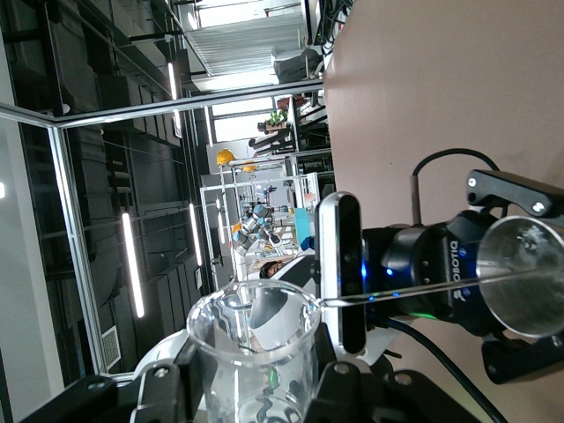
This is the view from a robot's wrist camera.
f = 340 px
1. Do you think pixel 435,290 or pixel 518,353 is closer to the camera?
pixel 518,353
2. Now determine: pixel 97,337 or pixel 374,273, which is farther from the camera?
pixel 97,337
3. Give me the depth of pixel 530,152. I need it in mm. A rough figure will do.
312 millimetres
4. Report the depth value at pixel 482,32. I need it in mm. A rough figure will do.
356 millimetres
